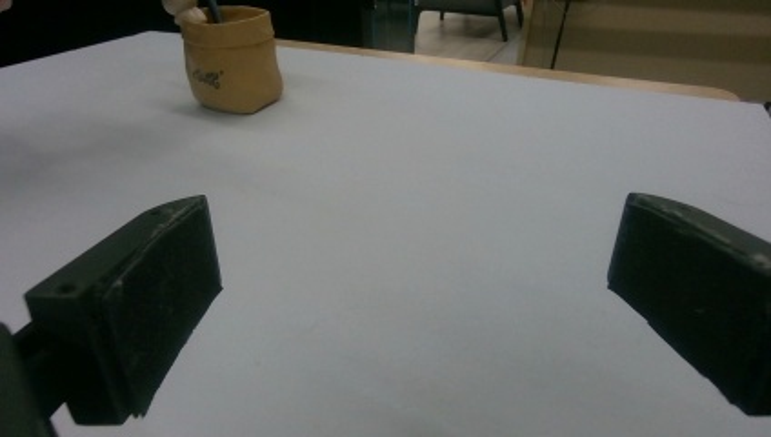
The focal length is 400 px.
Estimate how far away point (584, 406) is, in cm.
13.8
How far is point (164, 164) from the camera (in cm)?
29.0
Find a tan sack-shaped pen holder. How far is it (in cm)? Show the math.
Pixel: (231, 64)
Edge pixels: (186, 68), (275, 52)
Span in pixels = sqrt((275 - 186)^2 + (68 - 52)^2) = 90 px
True span ≈ 8.0 cm
Distance from the camera = focal length * true span / span in pixels = 400 * 8.0 / 90 = 35.6 cm
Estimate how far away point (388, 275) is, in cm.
19.5
